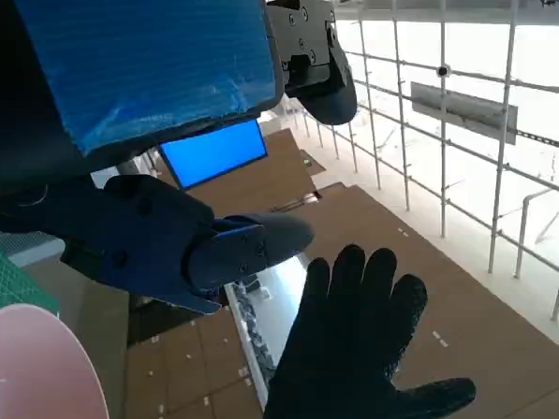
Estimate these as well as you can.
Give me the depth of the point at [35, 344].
0.352 m
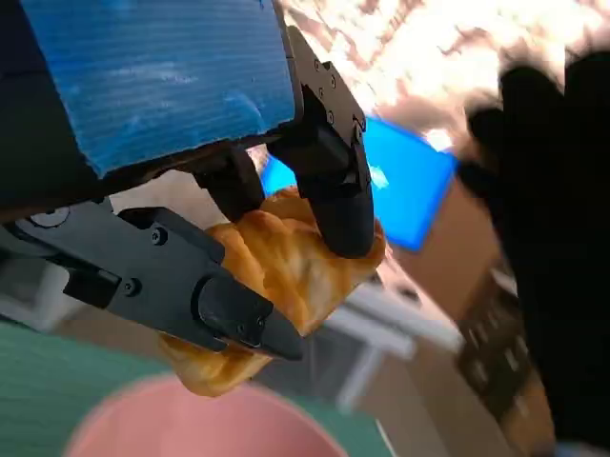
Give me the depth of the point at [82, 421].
0.331 m
